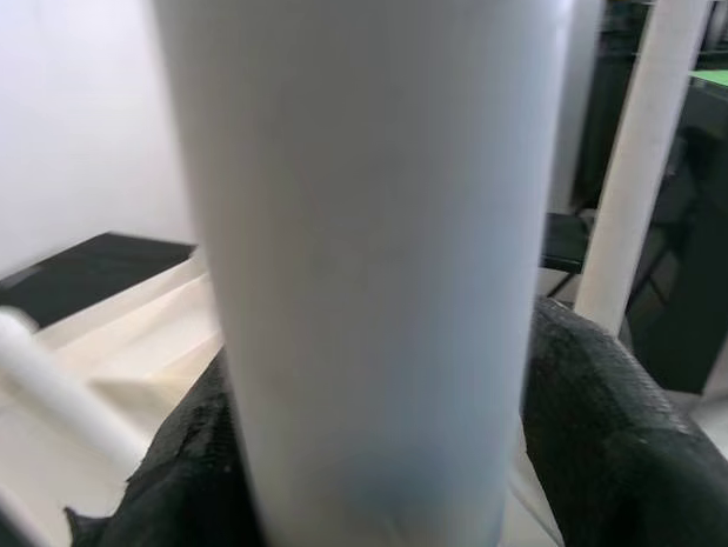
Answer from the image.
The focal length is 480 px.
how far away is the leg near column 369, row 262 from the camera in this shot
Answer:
0.065 m.
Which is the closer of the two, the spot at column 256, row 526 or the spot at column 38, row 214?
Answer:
The spot at column 256, row 526.
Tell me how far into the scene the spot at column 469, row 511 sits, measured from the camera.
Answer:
0.064 m.
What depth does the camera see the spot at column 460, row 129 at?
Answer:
0.061 m.
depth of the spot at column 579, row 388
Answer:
0.065 m.
